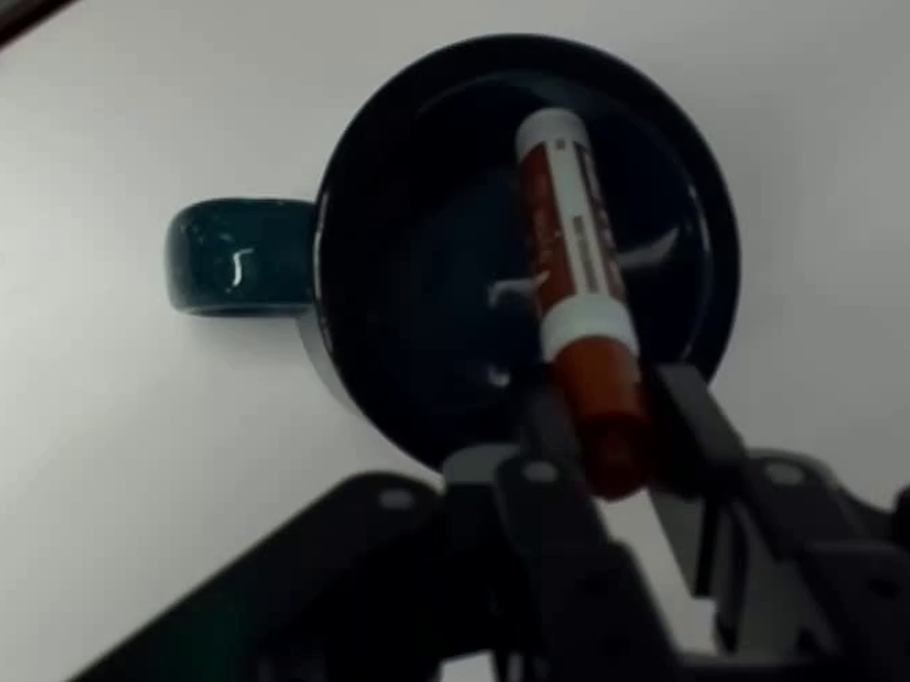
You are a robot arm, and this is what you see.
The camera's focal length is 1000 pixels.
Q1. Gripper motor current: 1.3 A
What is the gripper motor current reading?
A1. 1.3 A

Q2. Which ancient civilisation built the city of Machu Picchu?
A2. The Inca

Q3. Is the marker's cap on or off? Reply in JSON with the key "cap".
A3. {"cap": "on"}

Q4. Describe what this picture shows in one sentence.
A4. A dark gripper holds a capped marker with a white and reddish-orange body over a dark teal mug on a white surface.

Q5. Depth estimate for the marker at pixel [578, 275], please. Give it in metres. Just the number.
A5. 0.19

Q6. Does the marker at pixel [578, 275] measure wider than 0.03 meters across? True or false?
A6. false

